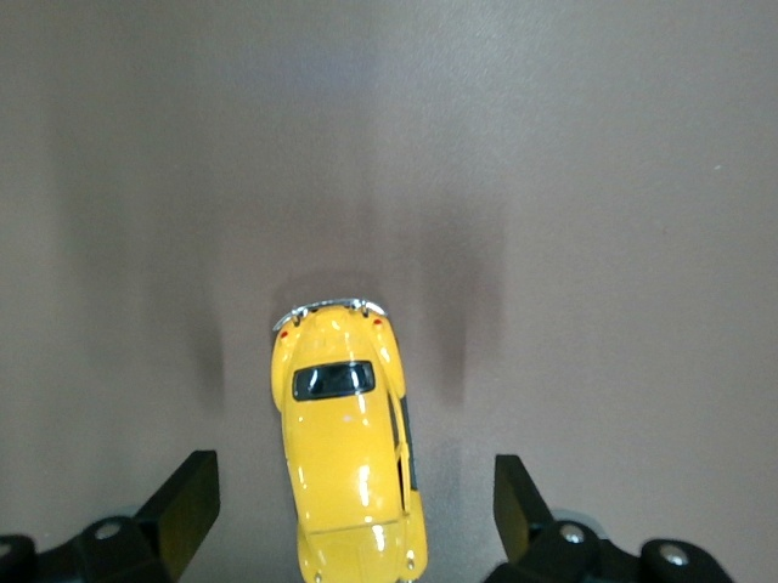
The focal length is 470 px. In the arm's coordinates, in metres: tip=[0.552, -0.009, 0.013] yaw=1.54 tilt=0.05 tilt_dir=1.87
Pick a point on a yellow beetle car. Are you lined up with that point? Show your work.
Yellow beetle car: pixel (336, 373)
Going straight down, the gripper lands at: (360, 464)
Gap right in the picture ≈ -0.007 m
Gap up in the picture ≈ 0.035 m
Picture right, in the arm's axes = (cos(yaw), sin(yaw)) = (cos(1.54), sin(1.54)) = (0.031, 1.000)
Picture up, in the arm's axes = (-sin(yaw), cos(yaw)) = (-1.000, 0.031)
Move = gap right * picture right + gap up * picture up = -0.007 * (0.031, 1.000) + 0.035 * (-1.000, 0.031) = (-0.035, -0.006) m
Goal = tip + move = (0.552, -0.009) + (-0.035, -0.006) = (0.517, -0.015) m
Length of the move = sqrt((-0.035)^2 + (-0.006)^2) = 0.036 m
Lined up (within 0.02 m)? 0.036 >= 0.02, so no
